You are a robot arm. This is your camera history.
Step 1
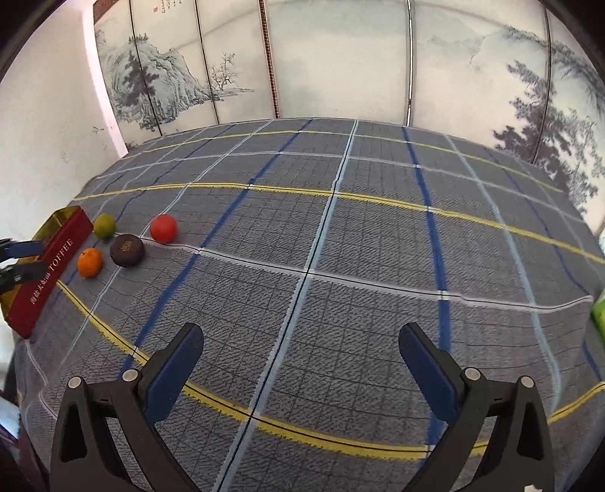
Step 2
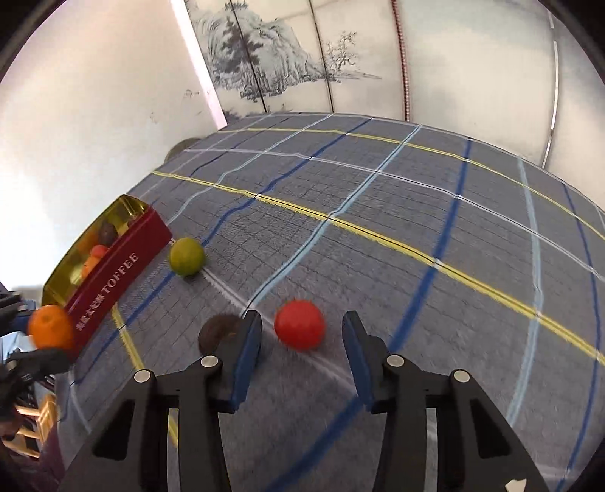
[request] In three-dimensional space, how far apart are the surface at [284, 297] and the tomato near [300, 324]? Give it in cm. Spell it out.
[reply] Four centimetres.
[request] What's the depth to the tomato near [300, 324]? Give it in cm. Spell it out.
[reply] Thirteen centimetres.
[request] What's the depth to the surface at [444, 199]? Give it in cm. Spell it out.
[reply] Twenty-one centimetres.
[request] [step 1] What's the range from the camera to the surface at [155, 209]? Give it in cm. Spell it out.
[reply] Twenty-seven centimetres.
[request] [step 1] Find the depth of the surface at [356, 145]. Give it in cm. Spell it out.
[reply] Thirty-four centimetres.
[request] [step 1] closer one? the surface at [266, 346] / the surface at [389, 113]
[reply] The surface at [266, 346].
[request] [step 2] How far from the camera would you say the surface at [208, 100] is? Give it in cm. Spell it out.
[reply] One hundred forty-one centimetres.
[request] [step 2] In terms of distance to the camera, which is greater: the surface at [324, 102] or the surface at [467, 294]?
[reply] The surface at [324, 102].
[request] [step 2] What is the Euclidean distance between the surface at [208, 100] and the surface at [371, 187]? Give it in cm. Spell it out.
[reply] One hundred eighty-two centimetres.
